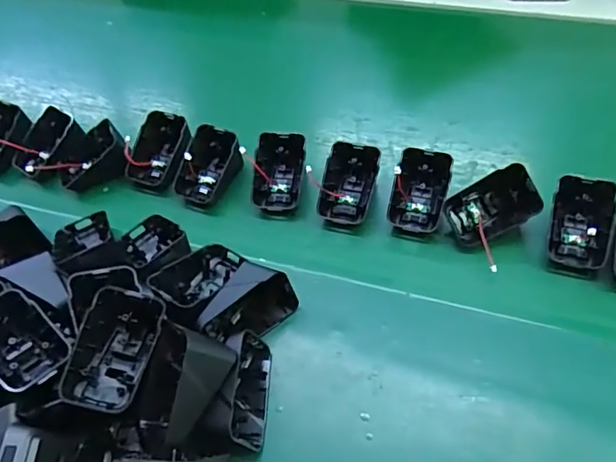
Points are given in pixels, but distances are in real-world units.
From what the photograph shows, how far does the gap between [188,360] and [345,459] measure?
11.8cm

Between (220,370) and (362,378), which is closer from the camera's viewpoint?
(220,370)

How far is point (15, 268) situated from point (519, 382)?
1.190ft

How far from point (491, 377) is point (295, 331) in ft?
0.453

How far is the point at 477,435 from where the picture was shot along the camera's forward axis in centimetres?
31.3

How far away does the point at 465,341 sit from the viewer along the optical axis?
348 mm

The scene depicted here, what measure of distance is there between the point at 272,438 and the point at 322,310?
9.4cm

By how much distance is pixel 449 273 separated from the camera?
0.395 metres

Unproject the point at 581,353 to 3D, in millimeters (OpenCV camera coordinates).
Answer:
(186, 84, 337)

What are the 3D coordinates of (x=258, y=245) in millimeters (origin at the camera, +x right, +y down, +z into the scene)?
(-42, 12, 437)

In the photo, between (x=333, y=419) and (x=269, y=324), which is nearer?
(x=333, y=419)

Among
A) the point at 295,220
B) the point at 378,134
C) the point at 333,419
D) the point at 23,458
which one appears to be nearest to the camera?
the point at 23,458

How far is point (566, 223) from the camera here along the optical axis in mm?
394

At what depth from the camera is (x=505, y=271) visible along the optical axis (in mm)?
388

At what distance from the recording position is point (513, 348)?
34.4 cm

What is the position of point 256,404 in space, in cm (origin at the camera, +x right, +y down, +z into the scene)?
(-3.4, 11.7, 34.7)

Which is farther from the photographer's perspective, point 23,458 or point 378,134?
point 378,134

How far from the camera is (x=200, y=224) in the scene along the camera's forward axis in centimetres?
45.5

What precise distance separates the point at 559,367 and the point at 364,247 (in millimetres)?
170

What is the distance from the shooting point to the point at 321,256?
1.392 feet

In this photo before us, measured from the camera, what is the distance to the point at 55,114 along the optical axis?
0.504m

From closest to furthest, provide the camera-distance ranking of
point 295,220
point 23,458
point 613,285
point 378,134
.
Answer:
point 23,458
point 613,285
point 295,220
point 378,134

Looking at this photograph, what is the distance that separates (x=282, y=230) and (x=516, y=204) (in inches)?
7.59
